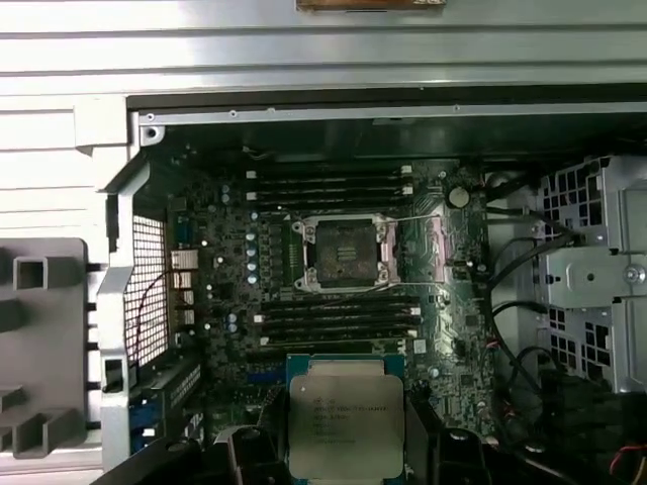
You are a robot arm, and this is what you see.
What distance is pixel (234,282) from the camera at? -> ~15.4 in
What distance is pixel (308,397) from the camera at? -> ~5.9 in
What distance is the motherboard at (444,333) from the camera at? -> ~15.6 in
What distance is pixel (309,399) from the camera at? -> ~5.9 in
